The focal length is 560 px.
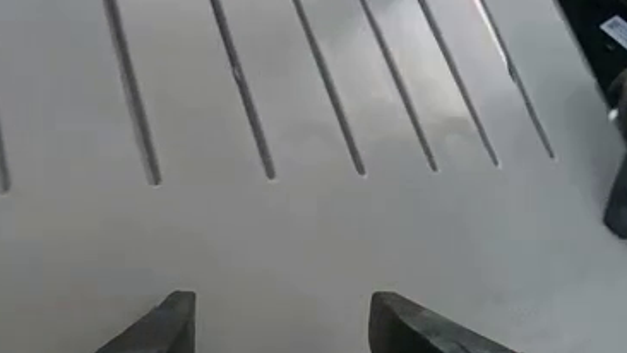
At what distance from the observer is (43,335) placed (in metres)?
0.102

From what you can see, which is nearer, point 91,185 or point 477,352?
point 477,352

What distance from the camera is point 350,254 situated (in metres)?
0.153

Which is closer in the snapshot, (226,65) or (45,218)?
(45,218)

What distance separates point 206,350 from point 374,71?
0.108 metres

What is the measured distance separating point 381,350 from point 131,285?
55 millimetres

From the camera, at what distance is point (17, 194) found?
11.1 cm

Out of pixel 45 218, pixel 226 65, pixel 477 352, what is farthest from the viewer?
pixel 226 65

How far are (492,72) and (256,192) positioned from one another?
117mm

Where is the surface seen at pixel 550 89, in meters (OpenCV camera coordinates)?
(0.091, -0.033, 0.233)

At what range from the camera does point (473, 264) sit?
0.174m

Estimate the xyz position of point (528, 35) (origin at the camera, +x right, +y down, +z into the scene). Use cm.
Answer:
(8.5, -5.6, 24.2)

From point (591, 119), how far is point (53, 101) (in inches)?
8.04

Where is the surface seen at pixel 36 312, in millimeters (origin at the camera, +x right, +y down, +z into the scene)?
(-55, 27, 103)

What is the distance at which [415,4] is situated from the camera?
0.698 feet

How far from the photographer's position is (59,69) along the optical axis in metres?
0.129

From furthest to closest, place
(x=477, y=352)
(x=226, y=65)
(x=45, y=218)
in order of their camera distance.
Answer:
(x=226, y=65) → (x=45, y=218) → (x=477, y=352)

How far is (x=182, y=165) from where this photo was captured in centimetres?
13.6

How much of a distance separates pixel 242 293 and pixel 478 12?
15.7 centimetres

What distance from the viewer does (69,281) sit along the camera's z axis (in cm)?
10.9

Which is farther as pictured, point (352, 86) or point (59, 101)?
point (352, 86)

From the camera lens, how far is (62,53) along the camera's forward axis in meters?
0.131

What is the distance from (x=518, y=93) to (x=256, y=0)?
10.8cm
